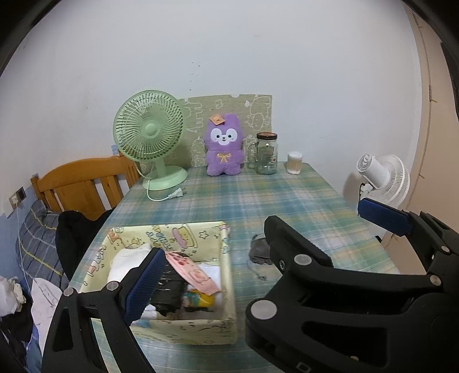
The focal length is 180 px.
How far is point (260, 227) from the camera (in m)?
0.387
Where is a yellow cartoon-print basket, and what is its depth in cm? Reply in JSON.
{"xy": [169, 227], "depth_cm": 25.2}
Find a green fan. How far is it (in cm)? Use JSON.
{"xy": [149, 141], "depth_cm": 43.5}
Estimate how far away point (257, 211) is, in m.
0.440
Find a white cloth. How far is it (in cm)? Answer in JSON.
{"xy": [129, 258], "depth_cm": 20.8}
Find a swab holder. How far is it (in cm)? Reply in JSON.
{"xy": [295, 163], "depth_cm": 59.6}
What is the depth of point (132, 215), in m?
0.445
